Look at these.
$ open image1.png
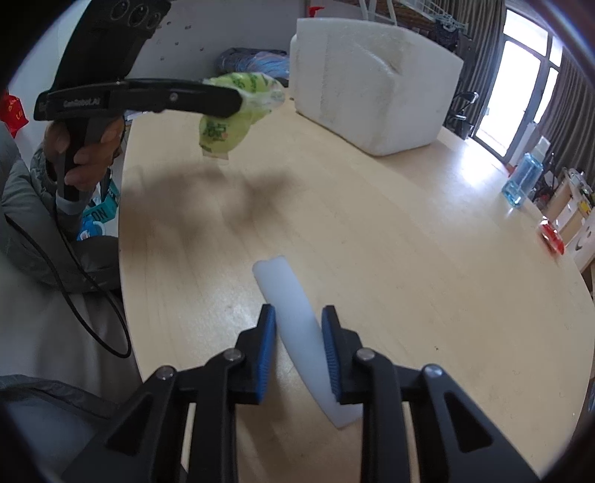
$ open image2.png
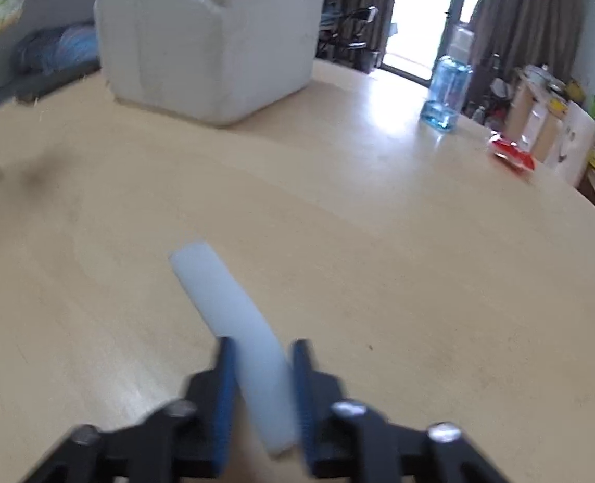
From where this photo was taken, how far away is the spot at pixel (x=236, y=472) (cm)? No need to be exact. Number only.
9
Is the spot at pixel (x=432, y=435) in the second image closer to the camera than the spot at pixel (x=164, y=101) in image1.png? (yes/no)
Yes
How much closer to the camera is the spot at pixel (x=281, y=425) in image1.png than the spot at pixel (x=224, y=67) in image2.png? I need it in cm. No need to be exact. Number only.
12
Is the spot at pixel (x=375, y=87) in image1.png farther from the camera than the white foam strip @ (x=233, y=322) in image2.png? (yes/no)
Yes
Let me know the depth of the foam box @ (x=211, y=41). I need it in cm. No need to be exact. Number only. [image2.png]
20
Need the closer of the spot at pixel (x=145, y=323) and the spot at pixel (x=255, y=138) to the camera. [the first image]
spot at pixel (x=145, y=323)
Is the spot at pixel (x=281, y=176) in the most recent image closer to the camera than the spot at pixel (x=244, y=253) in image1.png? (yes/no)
No
